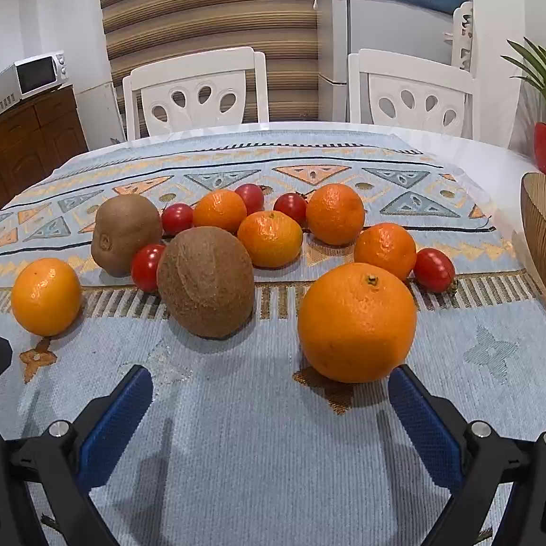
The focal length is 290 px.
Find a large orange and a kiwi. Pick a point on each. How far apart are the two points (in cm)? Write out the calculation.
Large orange: pixel (357, 316), depth: about 11.3 cm
Kiwi: pixel (204, 267), depth: about 14.3 cm
Difference across the image: about 7.1 cm
Depth difference = 14.3 - 11.3 = 3.0 cm
Straight-line distance = sqrt(difference across the image^2 + depth difference^2) = sqrt(7.1^2 + 3.0^2) = 7.7 cm
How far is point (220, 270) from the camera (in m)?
0.14
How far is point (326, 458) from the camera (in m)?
0.11
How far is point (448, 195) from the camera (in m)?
0.26
